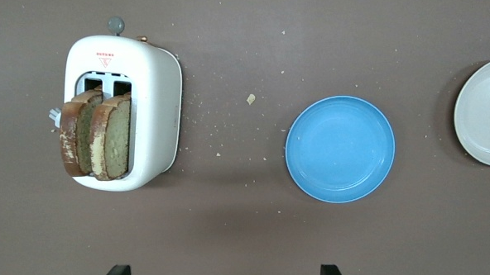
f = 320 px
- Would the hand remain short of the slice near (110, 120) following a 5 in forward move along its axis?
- yes
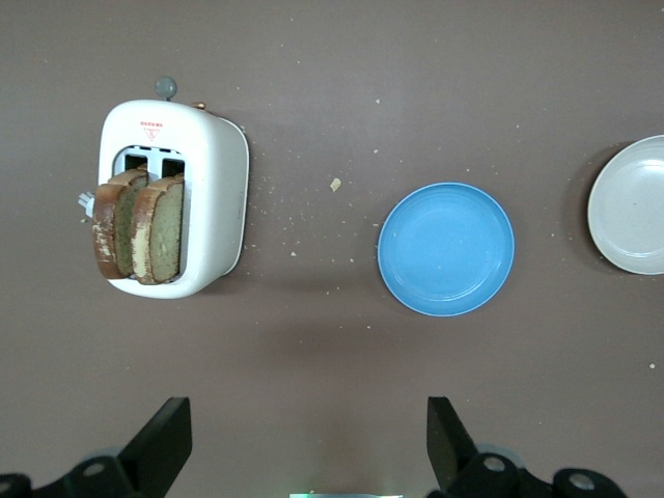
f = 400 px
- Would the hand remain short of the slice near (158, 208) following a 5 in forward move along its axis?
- yes
